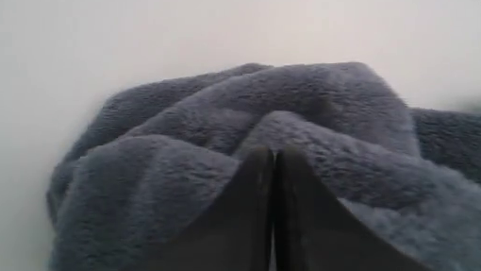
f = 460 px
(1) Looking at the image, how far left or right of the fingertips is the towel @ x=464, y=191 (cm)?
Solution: I'd say 6.0 centimeters to the right.
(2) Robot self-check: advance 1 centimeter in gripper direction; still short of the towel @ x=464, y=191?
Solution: yes
